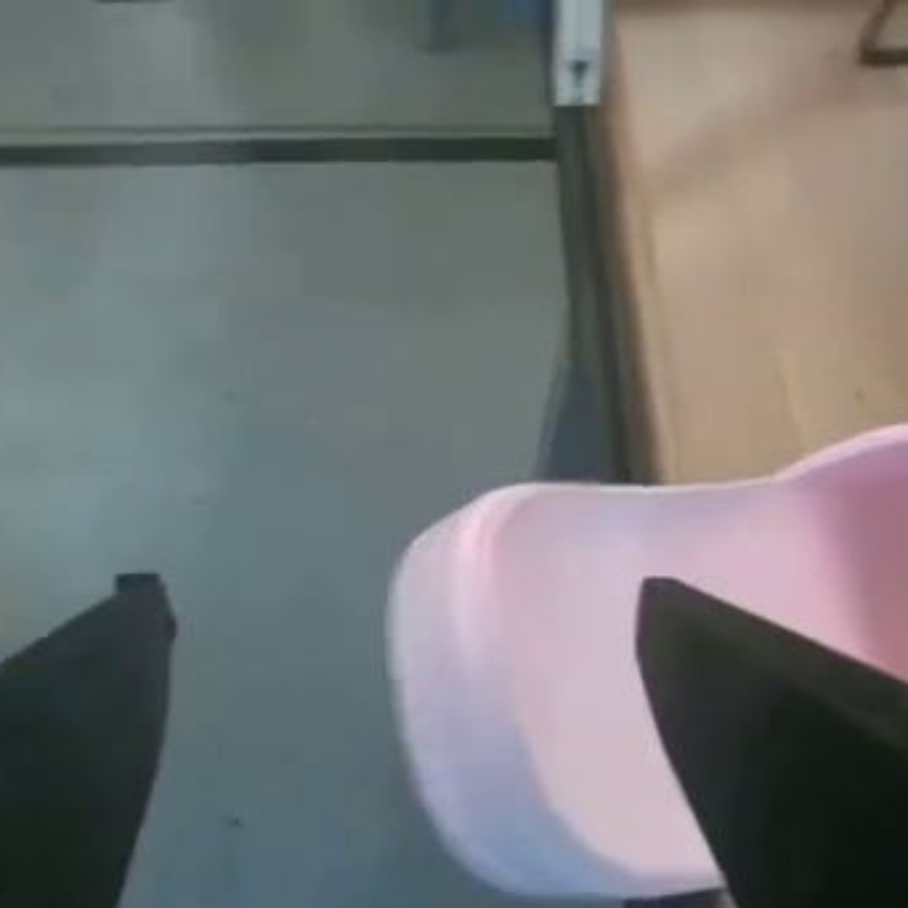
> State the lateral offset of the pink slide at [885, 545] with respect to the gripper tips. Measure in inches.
right: 4.6 inches
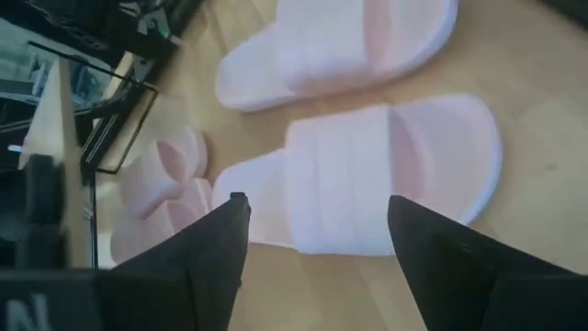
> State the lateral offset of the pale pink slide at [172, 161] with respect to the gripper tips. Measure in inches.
left: 6.6 inches
